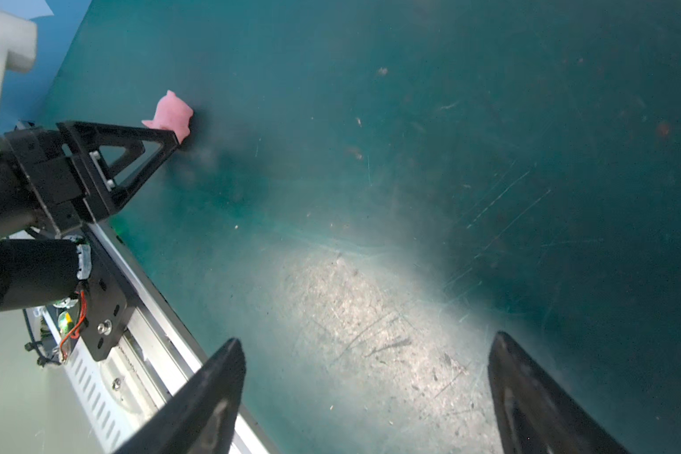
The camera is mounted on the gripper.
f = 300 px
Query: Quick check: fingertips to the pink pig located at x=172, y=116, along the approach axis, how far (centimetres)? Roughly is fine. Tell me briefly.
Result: Something like 22 cm.
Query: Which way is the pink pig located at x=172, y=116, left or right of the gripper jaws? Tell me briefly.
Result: Looks like left.
